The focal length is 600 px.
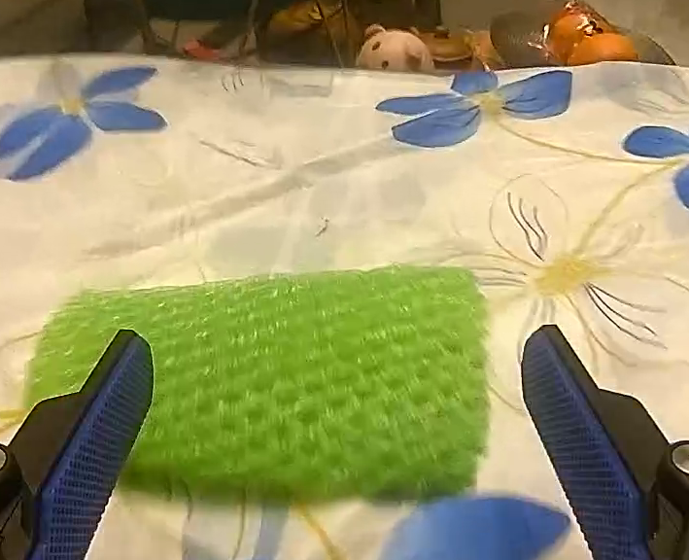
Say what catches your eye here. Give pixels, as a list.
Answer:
- green foam net sleeve [278,380]

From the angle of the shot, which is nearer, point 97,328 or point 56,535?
point 56,535

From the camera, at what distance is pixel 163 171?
0.814 ft

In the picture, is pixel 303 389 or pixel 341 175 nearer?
pixel 303 389

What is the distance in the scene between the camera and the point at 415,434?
0.140 meters

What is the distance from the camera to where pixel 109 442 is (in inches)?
3.51

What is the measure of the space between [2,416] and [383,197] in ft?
0.515

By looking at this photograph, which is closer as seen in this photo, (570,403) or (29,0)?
(570,403)

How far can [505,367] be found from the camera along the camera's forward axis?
163 millimetres

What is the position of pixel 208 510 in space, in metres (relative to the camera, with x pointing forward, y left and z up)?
(0.137, 0.032, -0.057)

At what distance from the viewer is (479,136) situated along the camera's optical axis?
0.850 ft

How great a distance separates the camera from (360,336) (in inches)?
5.97

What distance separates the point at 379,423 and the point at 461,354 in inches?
1.13

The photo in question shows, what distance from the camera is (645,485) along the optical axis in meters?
0.070

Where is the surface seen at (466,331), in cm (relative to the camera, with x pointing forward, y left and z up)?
(15.5, -3.2, -1.4)

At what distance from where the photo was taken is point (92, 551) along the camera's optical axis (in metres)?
0.127

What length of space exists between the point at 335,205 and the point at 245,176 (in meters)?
0.045
